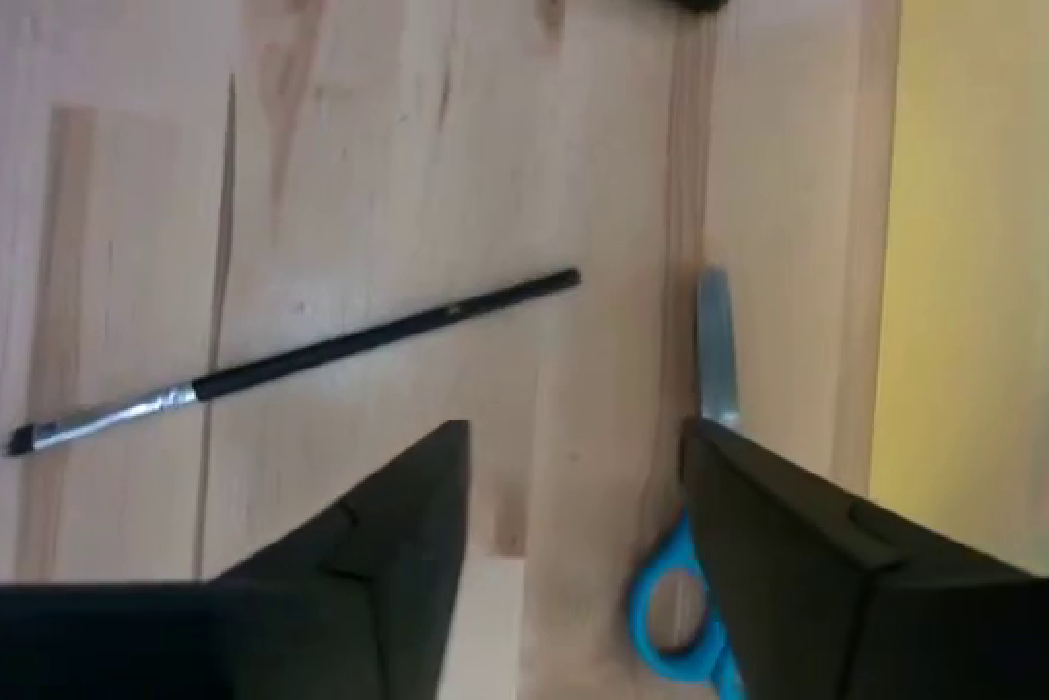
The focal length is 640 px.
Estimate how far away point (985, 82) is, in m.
0.172
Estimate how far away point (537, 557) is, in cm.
17.4
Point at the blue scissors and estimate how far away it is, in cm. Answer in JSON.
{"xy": [702, 664], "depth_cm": 17.7}
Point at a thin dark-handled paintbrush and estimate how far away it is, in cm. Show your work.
Location: (33, 436)
Edges: (6, 445), (579, 281)
Size in the image = √((579 − 6)² + (445 − 281)²) = 596 px
Real size ≈ 15.3 cm
Depth = focal length × real size ÷ size in the image = 640 × 15.3 ÷ 596 = 16.4 cm
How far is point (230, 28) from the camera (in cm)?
16.6
